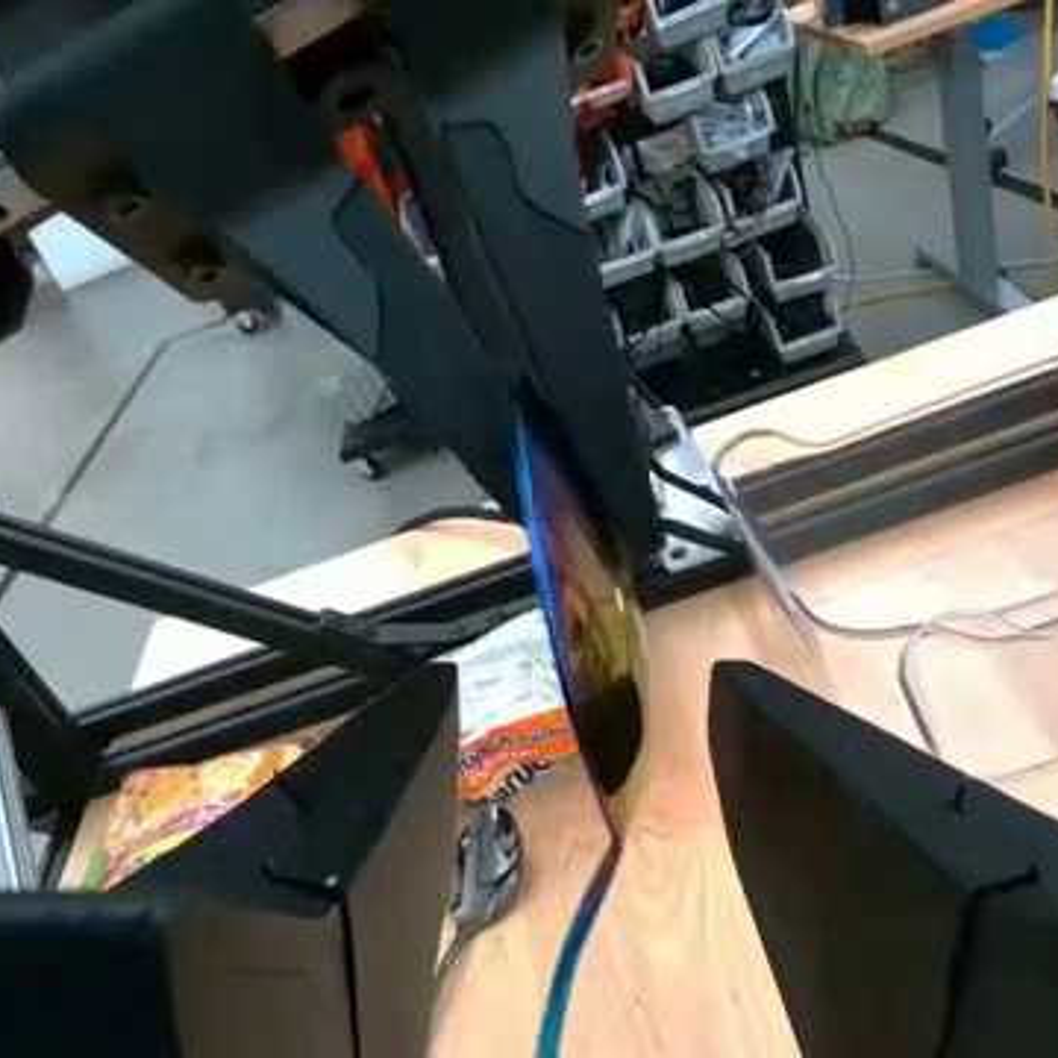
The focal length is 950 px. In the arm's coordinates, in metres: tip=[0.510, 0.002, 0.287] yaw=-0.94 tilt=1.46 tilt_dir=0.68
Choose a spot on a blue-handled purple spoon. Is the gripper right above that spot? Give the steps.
Blue-handled purple spoon: pixel (580, 636)
Spot straight below the gripper: (581, 696)
Error right in the image: about 0.003 m
Error up in the image: about 0.002 m
Image right, in the arm's axes = (cos(yaw), sin(yaw)) = (cos(-0.94), sin(-0.94)) = (0.590, -0.808)
Image up, in the arm's axes = (-sin(yaw), cos(yaw)) = (0.808, 0.590)
Move = error right * image right + error up * image up = 0.003 * (0.590, -0.808) + 0.002 * (0.808, 0.590) = (0.003, -0.001) m
New position = tip + move = (0.510, 0.002) + (0.003, -0.001) = (0.513, 0.001) m
Distance to move = sqrt(0.003^2 + (-0.001)^2) = 0.003 m
Lined up (within 0.02 m)? 0.003 < 0.02, so yes
